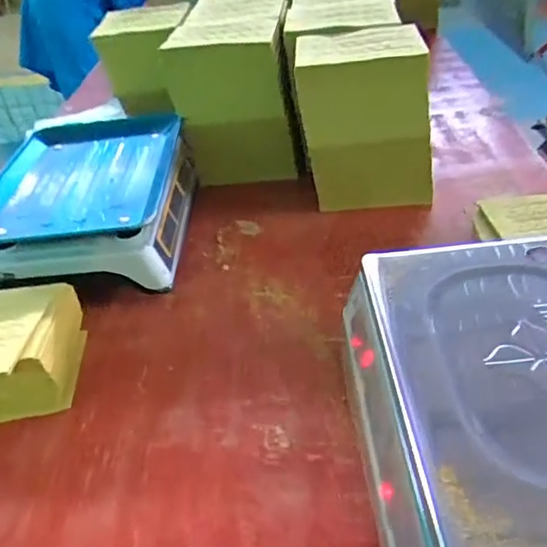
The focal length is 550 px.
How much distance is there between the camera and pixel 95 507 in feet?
1.546

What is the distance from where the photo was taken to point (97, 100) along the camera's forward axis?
1262mm

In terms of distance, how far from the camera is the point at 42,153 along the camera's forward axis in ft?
2.656

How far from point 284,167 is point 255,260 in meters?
0.258

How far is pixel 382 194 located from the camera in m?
0.760

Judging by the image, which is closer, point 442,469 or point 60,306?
point 442,469

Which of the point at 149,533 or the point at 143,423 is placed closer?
the point at 149,533

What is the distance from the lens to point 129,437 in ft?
1.724

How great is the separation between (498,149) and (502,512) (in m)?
0.706

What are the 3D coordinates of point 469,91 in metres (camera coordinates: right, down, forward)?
(0.390, -0.363, 1.101)

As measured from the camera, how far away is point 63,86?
2.632 meters

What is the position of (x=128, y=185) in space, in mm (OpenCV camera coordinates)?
(-212, -129, 810)

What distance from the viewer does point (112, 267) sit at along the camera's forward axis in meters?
0.632

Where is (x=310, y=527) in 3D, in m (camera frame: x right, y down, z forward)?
(0.030, 0.202, 0.440)

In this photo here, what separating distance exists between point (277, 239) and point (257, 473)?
352mm

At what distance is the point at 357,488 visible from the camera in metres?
0.464

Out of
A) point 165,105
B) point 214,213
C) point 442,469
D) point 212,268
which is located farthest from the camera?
point 165,105

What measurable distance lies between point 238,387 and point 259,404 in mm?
31

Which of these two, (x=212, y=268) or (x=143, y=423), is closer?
(x=143, y=423)

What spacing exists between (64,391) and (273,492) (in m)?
0.234

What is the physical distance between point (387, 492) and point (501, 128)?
29.74 inches

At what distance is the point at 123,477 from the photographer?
490 mm

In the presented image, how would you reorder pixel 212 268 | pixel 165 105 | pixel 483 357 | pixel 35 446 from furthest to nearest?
pixel 165 105
pixel 212 268
pixel 35 446
pixel 483 357
